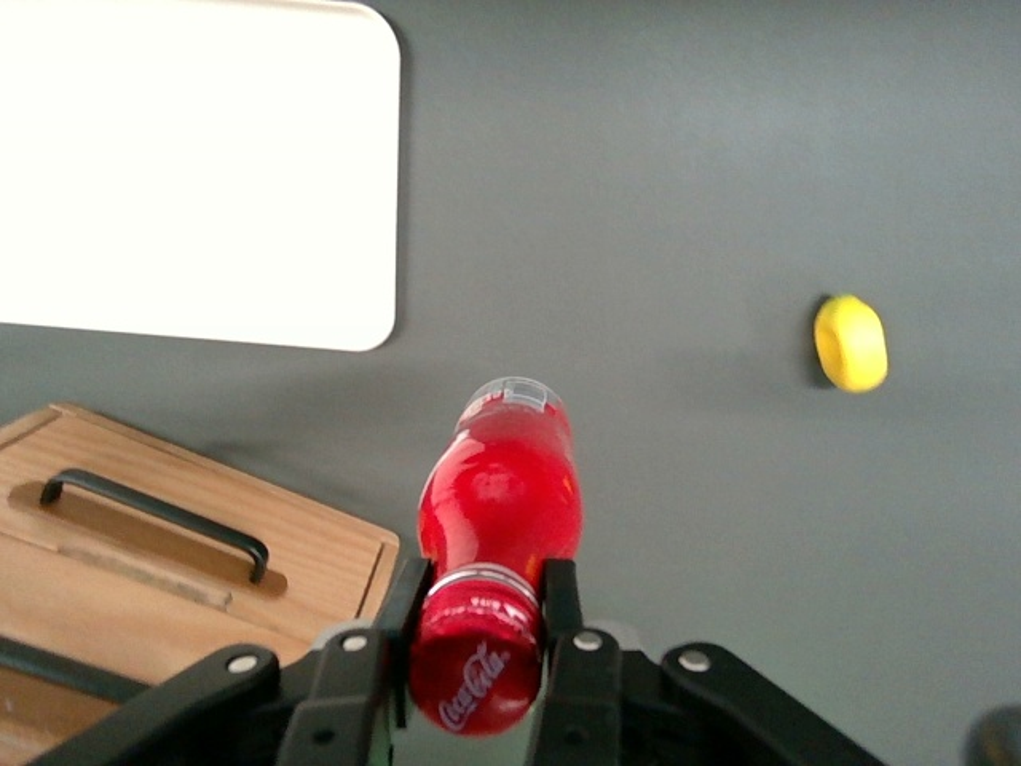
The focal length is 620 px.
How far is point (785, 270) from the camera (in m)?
0.524
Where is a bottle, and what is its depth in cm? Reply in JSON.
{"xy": [501, 495], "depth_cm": 16.9}
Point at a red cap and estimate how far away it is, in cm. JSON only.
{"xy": [476, 653], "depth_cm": 12.0}
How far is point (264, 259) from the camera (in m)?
0.510
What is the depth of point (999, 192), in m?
0.505
